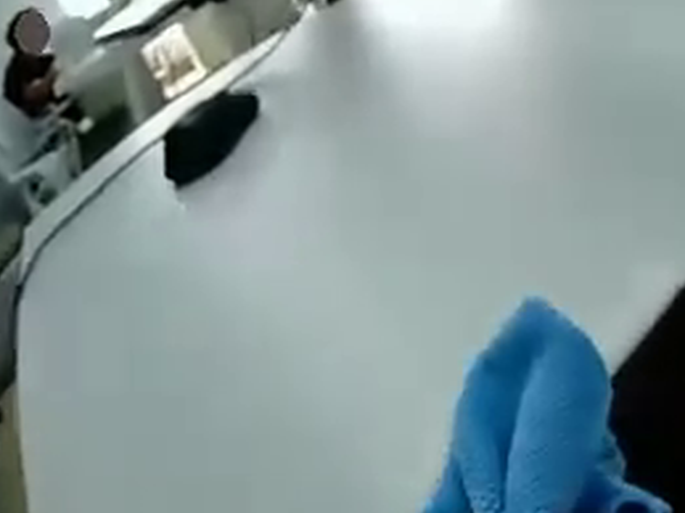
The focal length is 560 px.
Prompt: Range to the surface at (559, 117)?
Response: 9.8 inches.

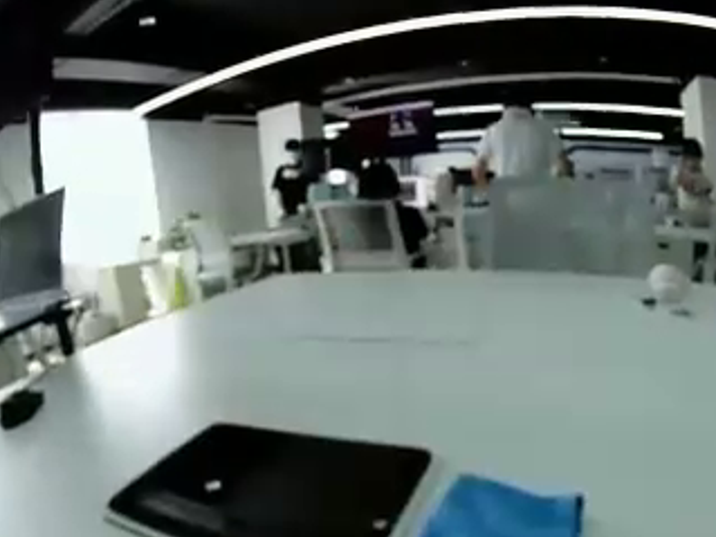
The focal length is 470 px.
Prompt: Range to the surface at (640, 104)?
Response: 211.3 inches.

